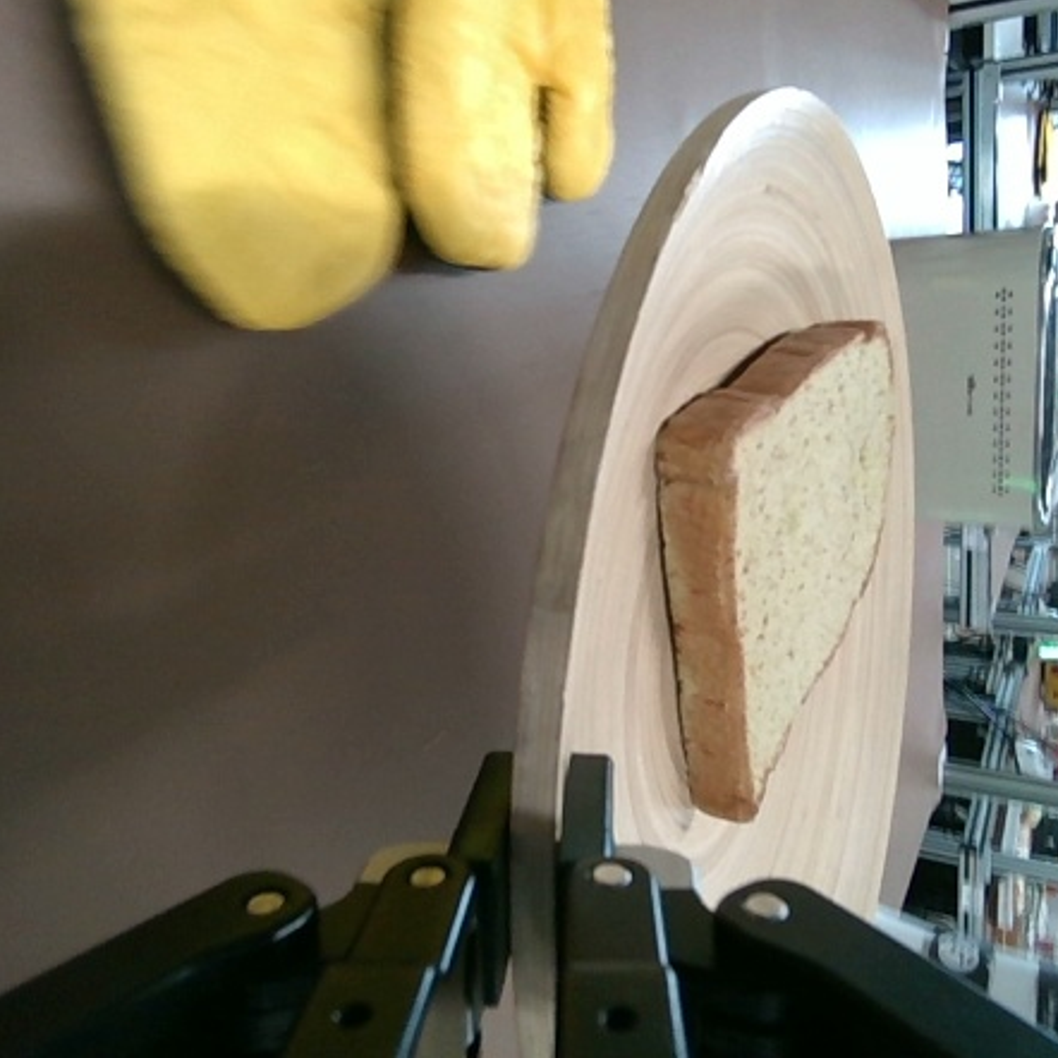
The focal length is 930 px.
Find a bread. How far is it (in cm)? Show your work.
Position in the image: (786, 558)
Edges: (774, 338), (774, 769)
Apparent span = 769 − 338 = 431 px
Actual span ≈ 11.5 cm
Depth = focal length × actual span / apparent span = 930 × 11.5 / 431 = 24.8 cm
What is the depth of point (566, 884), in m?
0.12
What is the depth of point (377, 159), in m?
0.28
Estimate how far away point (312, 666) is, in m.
0.29
